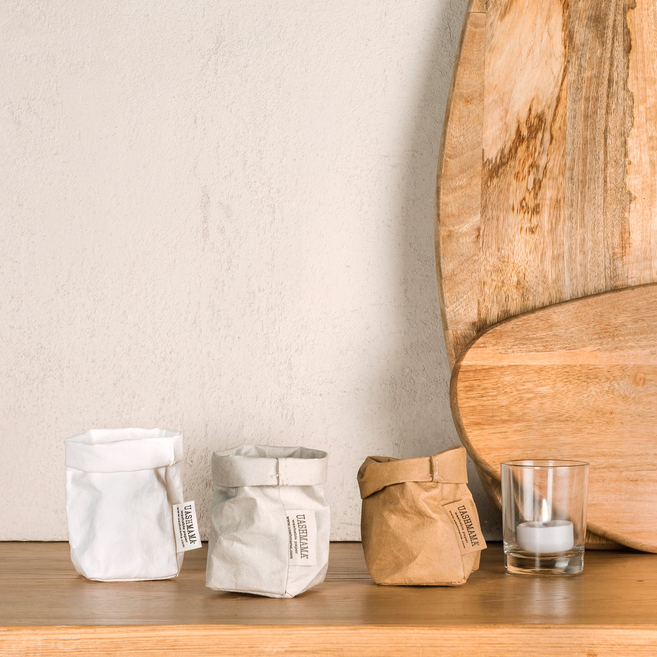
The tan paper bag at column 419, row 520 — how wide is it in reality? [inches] 3.3 inches
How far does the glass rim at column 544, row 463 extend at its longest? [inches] 2.7 inches
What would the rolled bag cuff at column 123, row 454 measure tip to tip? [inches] 3.3 inches
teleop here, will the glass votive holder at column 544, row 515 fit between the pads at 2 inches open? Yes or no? no
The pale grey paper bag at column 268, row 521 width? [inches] 3.3 inches
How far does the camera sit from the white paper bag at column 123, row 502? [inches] 29.0 inches
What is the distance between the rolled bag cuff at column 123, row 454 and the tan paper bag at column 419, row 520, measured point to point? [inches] 8.6 inches
